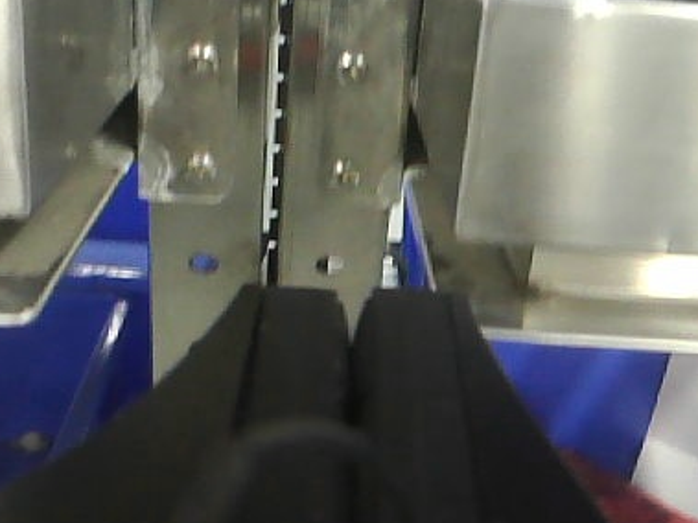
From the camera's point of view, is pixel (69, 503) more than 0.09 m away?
no
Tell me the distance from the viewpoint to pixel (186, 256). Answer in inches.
About 17.0 in from the camera.
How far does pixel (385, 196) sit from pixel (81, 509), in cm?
Best guess: 33.4 cm.
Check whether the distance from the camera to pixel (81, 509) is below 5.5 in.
yes
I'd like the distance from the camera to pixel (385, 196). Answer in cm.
39.7 cm from the camera.
